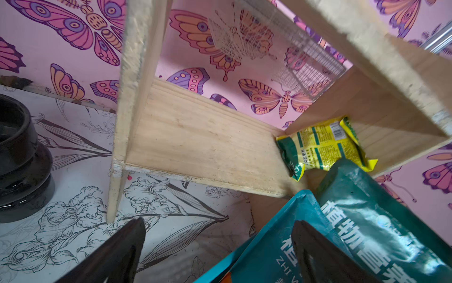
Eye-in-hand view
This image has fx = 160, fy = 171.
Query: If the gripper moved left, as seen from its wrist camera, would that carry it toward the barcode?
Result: no
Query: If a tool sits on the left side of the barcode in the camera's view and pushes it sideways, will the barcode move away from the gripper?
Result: yes
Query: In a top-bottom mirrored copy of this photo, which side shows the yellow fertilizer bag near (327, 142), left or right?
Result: right
